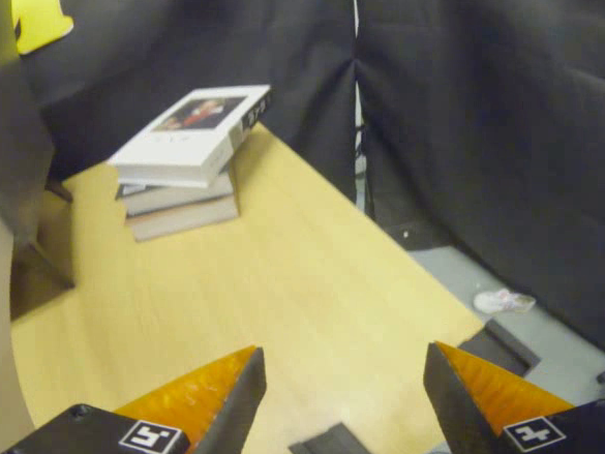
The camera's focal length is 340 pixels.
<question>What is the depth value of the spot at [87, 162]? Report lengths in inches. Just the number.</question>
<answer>25.9</answer>
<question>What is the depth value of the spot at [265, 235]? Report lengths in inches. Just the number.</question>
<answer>16.3</answer>
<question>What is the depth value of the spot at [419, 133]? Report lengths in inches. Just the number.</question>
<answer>34.8</answer>
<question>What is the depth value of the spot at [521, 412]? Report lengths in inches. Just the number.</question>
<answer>2.8</answer>
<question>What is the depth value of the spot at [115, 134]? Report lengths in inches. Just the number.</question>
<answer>26.3</answer>
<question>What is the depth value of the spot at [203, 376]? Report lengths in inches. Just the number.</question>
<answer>4.5</answer>
